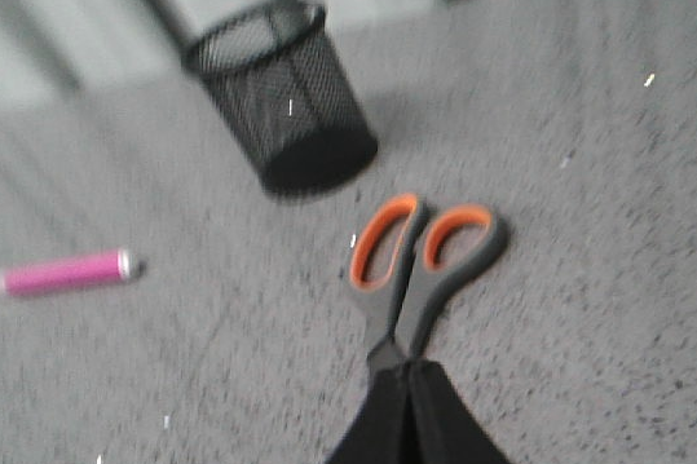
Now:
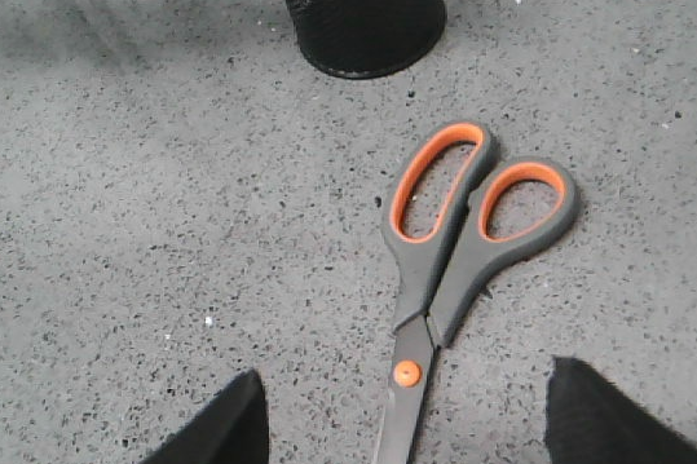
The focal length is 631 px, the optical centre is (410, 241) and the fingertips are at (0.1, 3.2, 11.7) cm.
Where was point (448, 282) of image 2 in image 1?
[406, 309]
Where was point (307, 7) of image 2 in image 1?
[265, 165]
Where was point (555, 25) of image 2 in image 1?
[464, 125]
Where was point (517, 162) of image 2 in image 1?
[448, 213]
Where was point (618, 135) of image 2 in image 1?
[528, 179]
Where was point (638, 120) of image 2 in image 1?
[541, 166]
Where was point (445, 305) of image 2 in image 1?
[407, 325]
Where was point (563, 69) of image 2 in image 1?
[475, 149]
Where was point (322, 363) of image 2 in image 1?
[308, 404]
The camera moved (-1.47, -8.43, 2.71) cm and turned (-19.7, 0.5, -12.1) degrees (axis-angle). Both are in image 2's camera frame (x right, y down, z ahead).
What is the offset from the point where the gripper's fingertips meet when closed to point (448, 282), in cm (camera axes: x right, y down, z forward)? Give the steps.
Same point in image 1: (406, 309)
Lens distortion: small
With the camera's turn undone = (406, 309) rotated by (19.7, -0.5, 12.1) degrees = (409, 88)
Parallax in y = 88 - 282 = -194 px
Pixels from centre = 88 - 241 = -153 px
Depth = (focal length * move down - pixels from centre * move ahead) / parallax = (631 * (-8.43) - (-153) * 2.71) / (-194) = (-5319.33 - (-414.63)) / (-194) = -4904.7 / (-194) = 25.3 cm
Right of the camera = (x - centre x) * depth / focal length = (448 - 410) * 25.3 / 631 = 1.5 cm
Down from the camera = (y - centre y) * depth / focal length = (282 - 241) * 25.3 / 631 = 1.6 cm
Offset = (right, down, depth) - fingertips = (1.5, 1.6, 25.3) - (0.1, 3.2, 11.7) = (1.4, -1.6, 13.6) cm
Between the fingers? no
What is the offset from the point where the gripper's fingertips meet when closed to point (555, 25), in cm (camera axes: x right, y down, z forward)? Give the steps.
Same point in image 1: (464, 125)
Lens distortion: small
With the camera's turn undone = (464, 125) rotated by (19.7, -0.5, 12.1) degrees = (516, -107)
Parallax in y = -107 - 25 = -132 px
Pixels from centre = -107 - 241 = -348 px
Depth = (focal length * move down - pixels from centre * move ahead) / parallax = (631 * (-8.43) - (-348) * 2.71) / (-132) = (-5319.33 - (-943.08)) / (-132) = -4376.25 / (-132) = 33.2 cm
Right of the camera = (x - centre x) * depth / focal length = (555 - 410) * 33.2 / 631 = 7.6 cm
Down from the camera = (y - centre y) * depth / focal length = (25 - 241) * 33.2 / 631 = -11.4 cm
Offset = (right, down, depth) - fingertips = (7.6, -11.4, 33.2) - (0.1, 3.2, 11.7) = (7.5, -14.6, 21.5) cm
Between the fingers? no
